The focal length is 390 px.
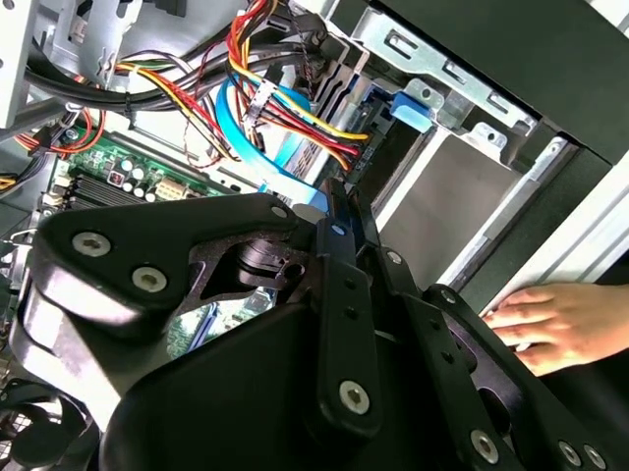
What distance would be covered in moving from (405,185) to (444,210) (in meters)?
0.083

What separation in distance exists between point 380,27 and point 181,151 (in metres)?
0.215

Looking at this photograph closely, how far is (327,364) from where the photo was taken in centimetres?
6.8

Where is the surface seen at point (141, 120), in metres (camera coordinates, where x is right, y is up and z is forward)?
(-0.131, 0.086, 0.293)

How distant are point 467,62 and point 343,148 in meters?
0.056

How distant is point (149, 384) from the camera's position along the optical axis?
0.060 metres

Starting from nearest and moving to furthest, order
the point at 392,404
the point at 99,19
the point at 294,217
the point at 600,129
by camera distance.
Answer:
the point at 392,404 < the point at 294,217 < the point at 600,129 < the point at 99,19

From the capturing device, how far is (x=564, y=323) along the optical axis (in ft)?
1.263

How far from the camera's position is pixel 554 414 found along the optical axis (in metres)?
0.088

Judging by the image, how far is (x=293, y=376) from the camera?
7.2 centimetres

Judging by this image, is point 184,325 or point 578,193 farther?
point 184,325

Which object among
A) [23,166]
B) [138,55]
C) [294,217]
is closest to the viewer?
[294,217]

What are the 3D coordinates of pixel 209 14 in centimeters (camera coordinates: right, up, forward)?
(-7.2, 15.3, 26.9)

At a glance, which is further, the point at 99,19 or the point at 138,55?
the point at 138,55

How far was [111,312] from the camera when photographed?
0.216ft

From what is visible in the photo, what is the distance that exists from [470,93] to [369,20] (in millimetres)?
47

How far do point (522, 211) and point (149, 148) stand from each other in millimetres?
262

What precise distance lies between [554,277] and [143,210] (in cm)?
44.1

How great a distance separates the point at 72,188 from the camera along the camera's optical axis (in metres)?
0.293

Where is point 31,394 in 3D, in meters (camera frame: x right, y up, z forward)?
(-0.237, -0.136, 0.324)

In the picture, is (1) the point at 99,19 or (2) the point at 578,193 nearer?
(2) the point at 578,193

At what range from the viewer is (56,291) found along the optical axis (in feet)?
0.220

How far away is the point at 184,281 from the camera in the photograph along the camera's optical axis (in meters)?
0.074
